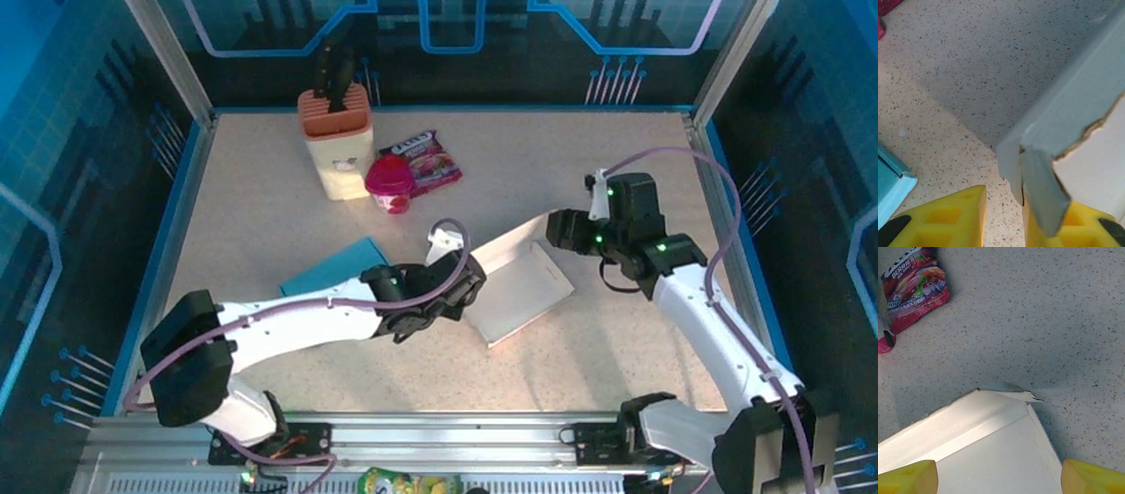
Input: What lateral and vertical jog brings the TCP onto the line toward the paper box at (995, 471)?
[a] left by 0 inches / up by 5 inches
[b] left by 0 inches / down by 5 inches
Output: [b] left by 0 inches / down by 5 inches
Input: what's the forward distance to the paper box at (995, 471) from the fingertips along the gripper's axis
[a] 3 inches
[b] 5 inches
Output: [b] 5 inches
